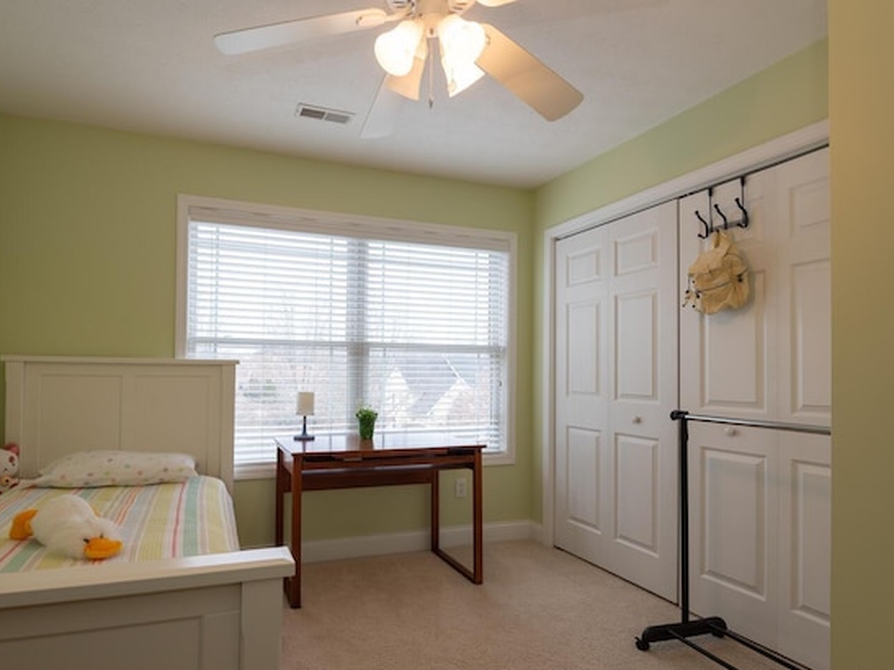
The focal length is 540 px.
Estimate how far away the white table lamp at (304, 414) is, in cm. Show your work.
Edges: (305, 391), (304, 441)
Actual size ≈ 27.7 cm
Apparent size = √((305 − 304)² + (441 − 391)²) = 50 px
Depth = focal length × actual size ÷ apparent size = 540 × 27.7 ÷ 50 = 299.2 cm
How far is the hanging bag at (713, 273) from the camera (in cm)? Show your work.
Edges: (718, 231), (717, 313)
Actual size ≈ 35.4 cm
Apparent size = √((718 − 717)² + (313 − 231)²) = 82 px
Depth = focal length × actual size ÷ apparent size = 540 × 35.4 ÷ 82 = 233.1 cm
